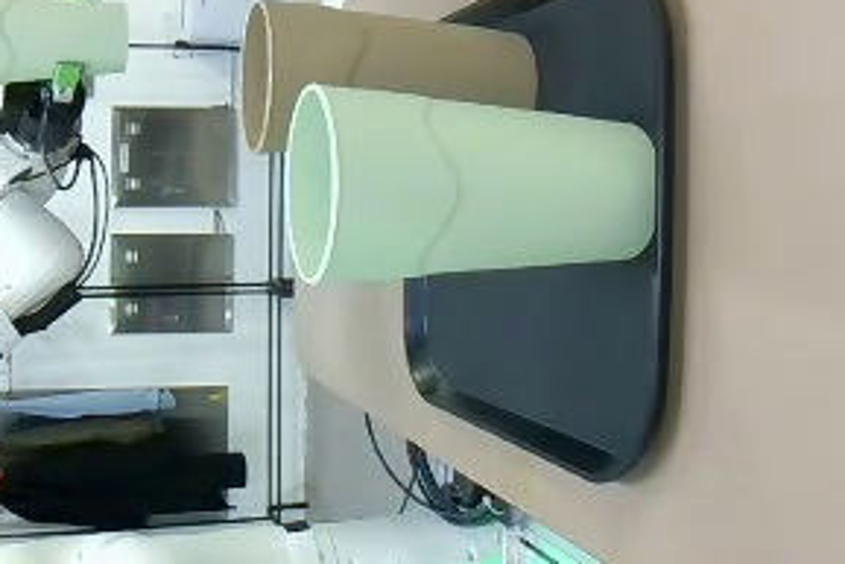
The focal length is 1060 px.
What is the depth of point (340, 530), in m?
1.03
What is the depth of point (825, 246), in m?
0.36
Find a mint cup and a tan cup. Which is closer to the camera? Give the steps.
Mint cup: at (410, 185), depth ≈ 42.3 cm
Tan cup: at (299, 45), depth ≈ 53.8 cm
Comparison: 42.3 < 53.8
Closer: mint cup
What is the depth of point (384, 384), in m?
0.88
